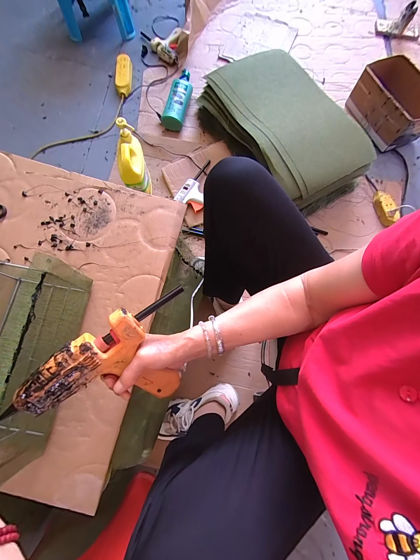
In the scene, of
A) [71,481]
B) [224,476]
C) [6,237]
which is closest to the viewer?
[224,476]

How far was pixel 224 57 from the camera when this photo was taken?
104.7 cm

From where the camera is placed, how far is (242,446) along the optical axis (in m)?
0.374

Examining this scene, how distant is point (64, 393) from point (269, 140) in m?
0.820

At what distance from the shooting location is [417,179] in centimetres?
93.4

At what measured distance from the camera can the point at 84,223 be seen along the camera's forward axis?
0.480 metres

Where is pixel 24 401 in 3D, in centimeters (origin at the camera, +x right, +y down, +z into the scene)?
(-21.0, 13.7, 26.9)

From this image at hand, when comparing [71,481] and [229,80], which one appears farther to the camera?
[229,80]

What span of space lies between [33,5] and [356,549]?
203.5 cm

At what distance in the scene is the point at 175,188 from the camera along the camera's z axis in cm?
87.1

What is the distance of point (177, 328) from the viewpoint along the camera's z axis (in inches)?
22.48

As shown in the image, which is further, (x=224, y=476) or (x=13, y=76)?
(x=13, y=76)

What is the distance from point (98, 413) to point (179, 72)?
1.246m

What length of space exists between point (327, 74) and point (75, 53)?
108.3 centimetres

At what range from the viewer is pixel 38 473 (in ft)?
1.240

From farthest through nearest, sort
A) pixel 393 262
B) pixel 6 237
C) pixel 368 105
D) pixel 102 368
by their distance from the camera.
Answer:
pixel 368 105
pixel 6 237
pixel 102 368
pixel 393 262

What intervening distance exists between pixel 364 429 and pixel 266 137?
79.7cm

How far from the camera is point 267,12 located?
42.52 inches

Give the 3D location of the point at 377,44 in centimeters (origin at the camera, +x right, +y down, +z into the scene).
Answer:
(76.7, -107.8, 108.9)

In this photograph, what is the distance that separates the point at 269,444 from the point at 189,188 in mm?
763

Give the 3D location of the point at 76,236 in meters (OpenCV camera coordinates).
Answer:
(-0.267, -0.087, 0.474)

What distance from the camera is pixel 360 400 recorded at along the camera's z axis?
0.220 meters

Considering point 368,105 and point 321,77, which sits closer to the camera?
point 368,105
